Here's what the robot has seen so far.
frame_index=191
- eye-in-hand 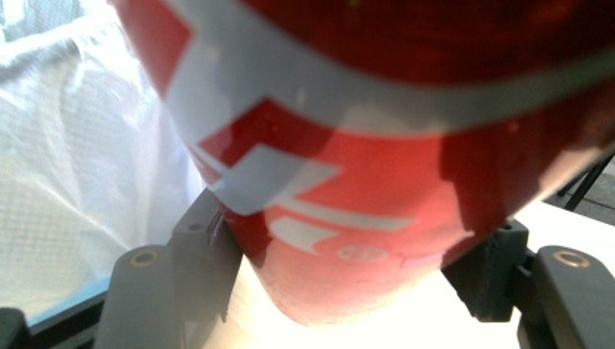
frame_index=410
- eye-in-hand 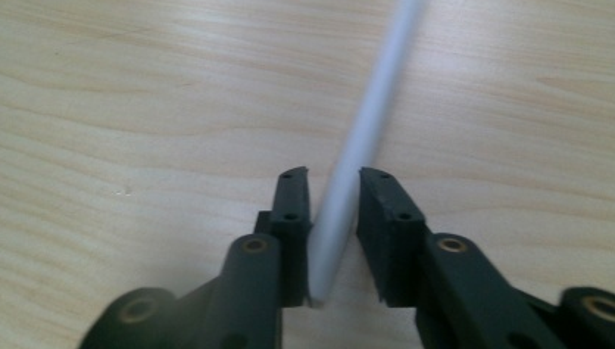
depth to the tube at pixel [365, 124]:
131 millimetres
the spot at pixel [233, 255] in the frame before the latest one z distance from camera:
86 millimetres
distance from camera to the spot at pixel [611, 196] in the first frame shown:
1268 millimetres
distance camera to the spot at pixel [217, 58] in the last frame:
153 millimetres
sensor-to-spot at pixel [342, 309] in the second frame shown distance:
101 millimetres
